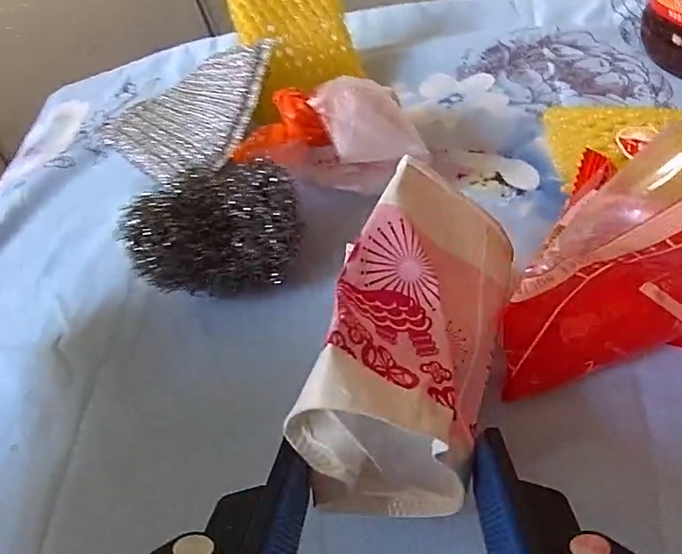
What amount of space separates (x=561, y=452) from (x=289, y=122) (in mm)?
153

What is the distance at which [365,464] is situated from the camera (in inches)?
4.07

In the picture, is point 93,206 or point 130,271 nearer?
point 130,271

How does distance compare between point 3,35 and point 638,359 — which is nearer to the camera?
point 638,359

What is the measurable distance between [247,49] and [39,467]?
0.20 meters

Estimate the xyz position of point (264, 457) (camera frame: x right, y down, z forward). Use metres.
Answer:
(-0.025, 0.056, 0.161)

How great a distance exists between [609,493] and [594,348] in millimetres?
41

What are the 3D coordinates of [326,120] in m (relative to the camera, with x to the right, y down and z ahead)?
(-0.006, -0.059, 0.199)

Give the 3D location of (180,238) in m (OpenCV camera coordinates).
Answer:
(-0.056, -0.013, 0.181)

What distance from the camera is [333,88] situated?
0.19 m

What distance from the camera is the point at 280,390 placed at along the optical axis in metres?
0.18

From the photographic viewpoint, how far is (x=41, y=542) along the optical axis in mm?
158

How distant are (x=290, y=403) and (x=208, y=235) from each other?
0.06 metres

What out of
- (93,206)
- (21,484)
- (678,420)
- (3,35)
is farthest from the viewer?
(3,35)

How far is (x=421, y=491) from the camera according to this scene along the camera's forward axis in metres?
0.11

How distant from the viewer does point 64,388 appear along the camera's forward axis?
202mm

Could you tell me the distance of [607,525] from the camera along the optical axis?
0.394 ft

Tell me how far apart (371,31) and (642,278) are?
237 mm

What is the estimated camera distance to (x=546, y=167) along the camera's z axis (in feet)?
0.69

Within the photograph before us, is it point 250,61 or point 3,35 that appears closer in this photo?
point 250,61

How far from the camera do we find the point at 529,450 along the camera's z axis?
14.0cm

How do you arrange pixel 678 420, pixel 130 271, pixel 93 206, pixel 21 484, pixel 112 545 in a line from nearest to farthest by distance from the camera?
pixel 678 420, pixel 112 545, pixel 21 484, pixel 130 271, pixel 93 206

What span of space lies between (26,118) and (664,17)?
0.84 metres
